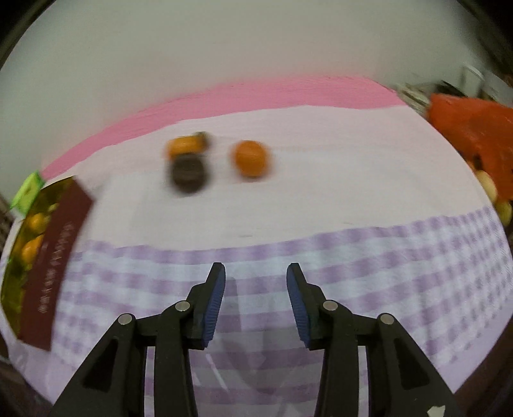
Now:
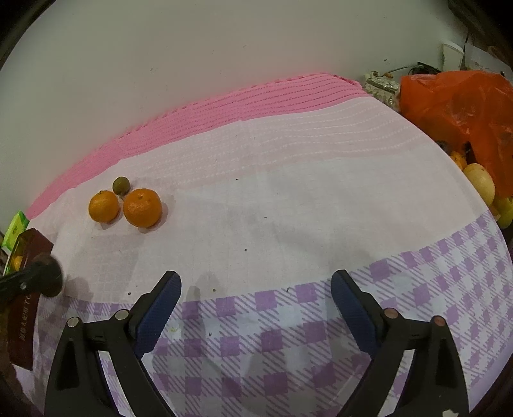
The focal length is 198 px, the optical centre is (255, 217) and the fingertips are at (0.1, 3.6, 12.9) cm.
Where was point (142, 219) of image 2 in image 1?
[251, 167]
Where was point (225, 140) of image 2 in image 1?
[296, 119]
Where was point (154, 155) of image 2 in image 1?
[224, 121]
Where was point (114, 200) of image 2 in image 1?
[198, 149]
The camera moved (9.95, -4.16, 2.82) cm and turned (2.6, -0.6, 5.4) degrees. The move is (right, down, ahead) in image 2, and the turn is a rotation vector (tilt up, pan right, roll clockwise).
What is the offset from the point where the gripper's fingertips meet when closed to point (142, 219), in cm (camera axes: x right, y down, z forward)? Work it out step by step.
In image 1: (251, 167)
Lens distortion: too large to triangulate
Depth ~ 15.4 cm
Right of the camera ~ -9.8 cm
Down from the camera ~ 0.2 cm
From the fingertips = (right, down, depth) - fingertips = (-9.8, 0.2, 15.4) - (0.1, 3.6, 12.9) = (-9.9, -3.4, 2.5) cm
Is that point where the fingertips would close? no
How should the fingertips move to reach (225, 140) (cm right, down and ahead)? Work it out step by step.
In image 1: (296, 119)
Lens distortion: too large to triangulate
Depth ~ 23.7 cm
Right of the camera ~ -3.7 cm
Down from the camera ~ -9.7 cm
From the fingertips = (right, down, depth) - fingertips = (-3.7, -9.7, 23.7) - (0.1, 3.6, 12.9) = (-3.8, -13.3, 10.8) cm
Is that point where the fingertips would close? no
